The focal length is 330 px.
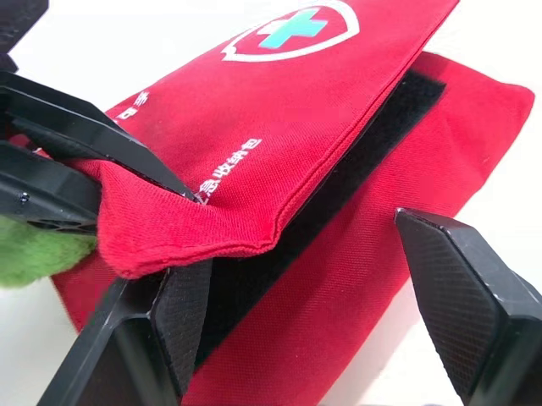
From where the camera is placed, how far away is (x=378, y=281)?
0.105 meters

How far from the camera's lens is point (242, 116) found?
0.401 feet

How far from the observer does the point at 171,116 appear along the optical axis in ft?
0.484

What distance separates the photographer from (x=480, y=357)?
6.1 cm

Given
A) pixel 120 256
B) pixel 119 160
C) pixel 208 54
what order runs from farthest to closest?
pixel 208 54 > pixel 119 160 > pixel 120 256

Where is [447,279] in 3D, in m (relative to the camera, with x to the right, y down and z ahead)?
(0.038, 0.017, 0.071)

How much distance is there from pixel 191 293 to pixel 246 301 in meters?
0.029

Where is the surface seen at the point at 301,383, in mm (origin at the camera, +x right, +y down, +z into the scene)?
(9, 53, 96)

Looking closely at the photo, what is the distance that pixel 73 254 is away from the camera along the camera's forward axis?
0.401 ft

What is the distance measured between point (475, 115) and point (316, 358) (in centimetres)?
10.5

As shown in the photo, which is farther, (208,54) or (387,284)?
(208,54)

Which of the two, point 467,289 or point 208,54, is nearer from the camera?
point 467,289

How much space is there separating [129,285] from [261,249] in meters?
0.028

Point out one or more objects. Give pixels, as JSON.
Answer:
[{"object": "black velcro strip", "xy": [356, 161]}]

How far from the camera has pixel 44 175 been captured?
0.085 meters

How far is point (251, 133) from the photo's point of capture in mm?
111

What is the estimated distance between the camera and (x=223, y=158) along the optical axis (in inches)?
4.18

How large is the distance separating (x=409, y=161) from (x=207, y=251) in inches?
3.10
